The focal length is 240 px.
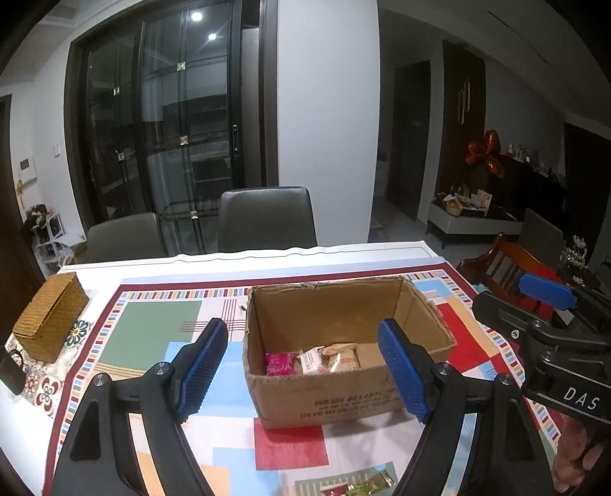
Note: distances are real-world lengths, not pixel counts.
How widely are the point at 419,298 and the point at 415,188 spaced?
283.4 cm

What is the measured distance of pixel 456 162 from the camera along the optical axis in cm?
207.5

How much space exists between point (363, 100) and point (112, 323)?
4.871 feet

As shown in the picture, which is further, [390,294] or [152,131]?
[152,131]

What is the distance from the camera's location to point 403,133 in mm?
2816

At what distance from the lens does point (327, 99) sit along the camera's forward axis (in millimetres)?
1117

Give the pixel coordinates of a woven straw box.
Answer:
(51,316)

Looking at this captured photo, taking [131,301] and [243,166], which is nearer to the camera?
[131,301]

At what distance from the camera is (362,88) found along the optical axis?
1096 millimetres

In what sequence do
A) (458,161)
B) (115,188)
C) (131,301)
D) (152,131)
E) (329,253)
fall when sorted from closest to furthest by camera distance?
(131,301), (329,253), (152,131), (115,188), (458,161)

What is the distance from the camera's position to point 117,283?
529 mm

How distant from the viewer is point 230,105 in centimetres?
114.3

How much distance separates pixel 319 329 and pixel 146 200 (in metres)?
1.54

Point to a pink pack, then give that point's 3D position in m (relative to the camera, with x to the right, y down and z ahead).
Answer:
(280,362), at (-0.036, 0.168, 0.317)

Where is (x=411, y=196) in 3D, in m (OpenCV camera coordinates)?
(1.377, -0.683, 2.825)

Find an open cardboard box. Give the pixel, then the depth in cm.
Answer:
(336,397), 21.4 cm

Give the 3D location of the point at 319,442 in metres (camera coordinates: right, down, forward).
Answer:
(0.020, 0.262, 0.239)

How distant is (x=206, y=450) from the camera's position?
0.695ft

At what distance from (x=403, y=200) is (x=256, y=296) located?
125.41 inches

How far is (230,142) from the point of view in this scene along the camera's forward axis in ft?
4.12
